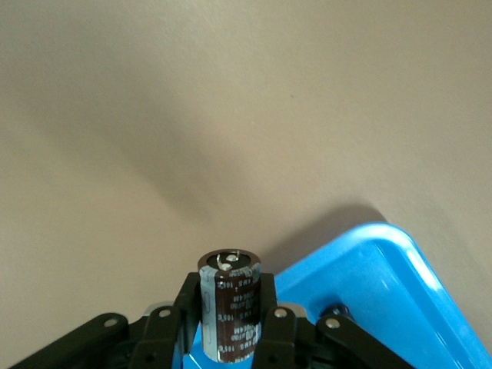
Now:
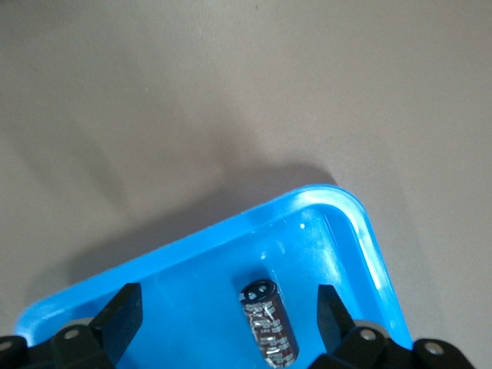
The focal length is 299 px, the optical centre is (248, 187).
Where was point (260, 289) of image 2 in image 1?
[335, 312]
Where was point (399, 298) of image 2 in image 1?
[463, 309]
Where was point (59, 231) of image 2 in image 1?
[172, 282]
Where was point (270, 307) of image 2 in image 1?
hidden
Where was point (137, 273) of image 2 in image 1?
hidden
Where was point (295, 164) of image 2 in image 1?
[348, 207]
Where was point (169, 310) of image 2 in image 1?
hidden
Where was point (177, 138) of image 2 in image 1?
[252, 201]
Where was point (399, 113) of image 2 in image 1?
[429, 153]
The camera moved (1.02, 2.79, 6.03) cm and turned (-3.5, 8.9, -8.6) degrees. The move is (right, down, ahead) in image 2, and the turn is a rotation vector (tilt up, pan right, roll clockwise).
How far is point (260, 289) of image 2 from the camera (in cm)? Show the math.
Same point in image 1: (335, 312)
Lens distortion: small
Without the rotation = (335, 312) rotated by (3.5, -8.9, 8.6) degrees = (268, 296)
Shift in x = 268 − 260 = 8 px, too small to triangulate
Depth by eye ≈ 22.2 cm
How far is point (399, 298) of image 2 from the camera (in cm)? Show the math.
Same point in image 1: (463, 309)
Lens distortion: small
Without the rotation = (463, 309) rotated by (3.5, -8.9, 8.6) degrees = (379, 303)
Shift in x = 379 − 399 = -20 px
Pixels from centre = 379 − 248 = 131 px
Depth = (focal length × move right − pixels from centre × move ahead) ÷ shift = (299 × 1.02 − 131 × 6.03) ÷ (-20) = (304.98 − 789.93) ÷ (-20) = -484.95 ÷ (-20) = 24.2 cm
